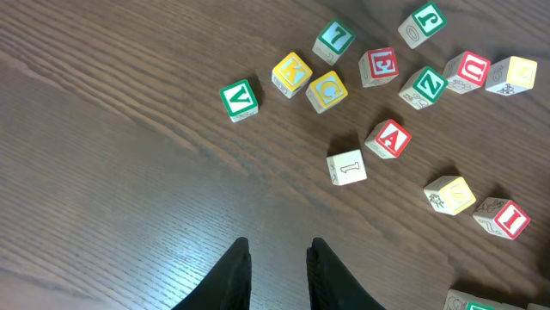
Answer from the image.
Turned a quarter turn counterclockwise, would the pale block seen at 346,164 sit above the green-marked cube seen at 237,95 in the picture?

Yes.

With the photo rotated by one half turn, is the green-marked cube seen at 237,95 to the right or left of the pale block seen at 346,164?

Right.

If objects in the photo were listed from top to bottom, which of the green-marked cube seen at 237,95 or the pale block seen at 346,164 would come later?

The pale block.

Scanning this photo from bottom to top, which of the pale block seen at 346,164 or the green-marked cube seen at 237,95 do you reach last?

The green-marked cube.

